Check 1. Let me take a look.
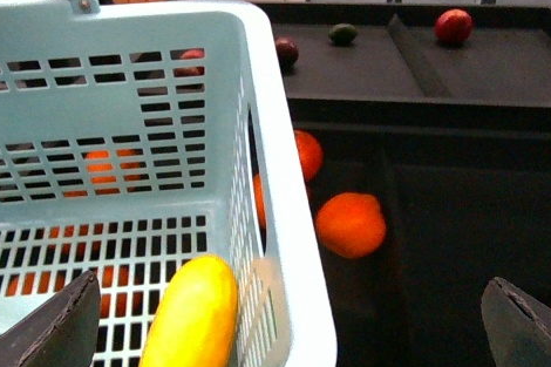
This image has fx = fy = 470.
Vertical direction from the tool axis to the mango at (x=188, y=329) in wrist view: Down
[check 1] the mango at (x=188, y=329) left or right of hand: Left
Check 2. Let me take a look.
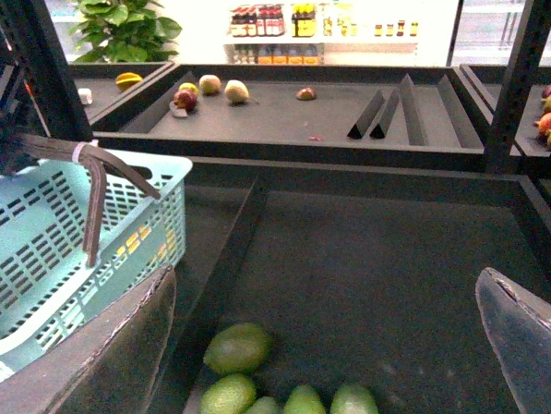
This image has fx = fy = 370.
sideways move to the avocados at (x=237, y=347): Left 8.6 cm
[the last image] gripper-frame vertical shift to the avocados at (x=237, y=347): Down 34.7 cm
